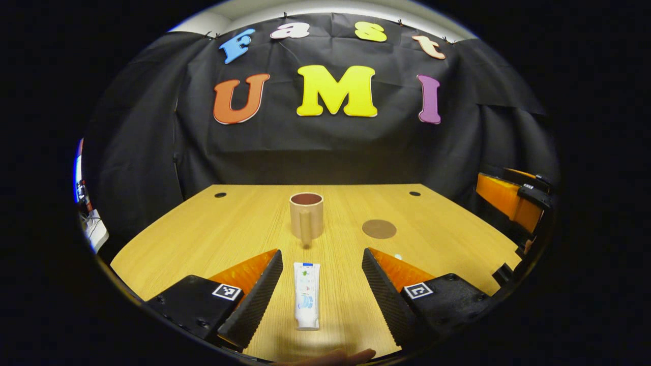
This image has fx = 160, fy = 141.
What does the beige cup at (306, 224) measure across (centimeters)? No need to be exact. Leave out the unit.
=> 6
how far apart the white toothpaste tube at (306, 270) and the beige cup at (306, 224)
Give it in centimeters. No need to be exact. Leave out the unit.
=> 10
Which is at less depth: the beige cup at (306, 224) or the white toothpaste tube at (306, 270)?
=> white toothpaste tube
